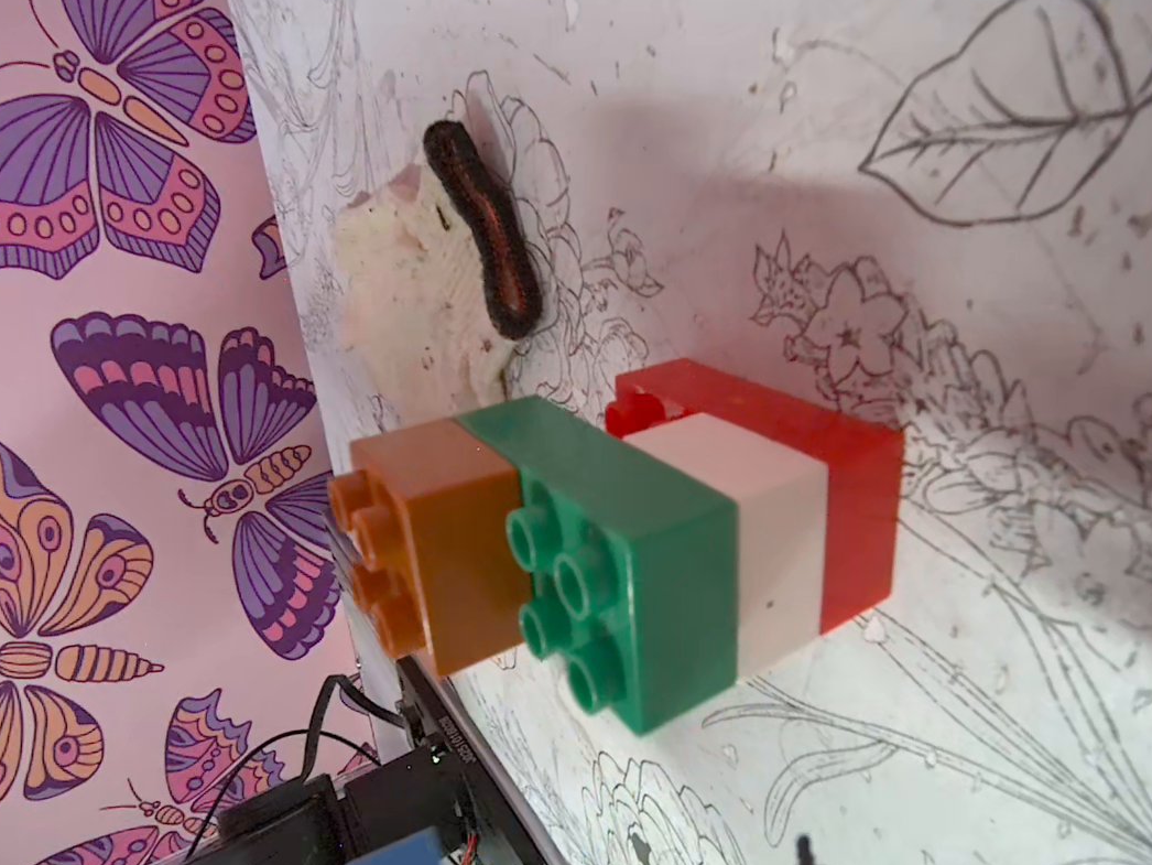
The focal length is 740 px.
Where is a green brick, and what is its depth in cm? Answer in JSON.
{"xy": [626, 538], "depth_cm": 9.9}
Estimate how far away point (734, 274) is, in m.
0.152
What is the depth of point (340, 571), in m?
0.676
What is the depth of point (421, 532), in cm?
11.4
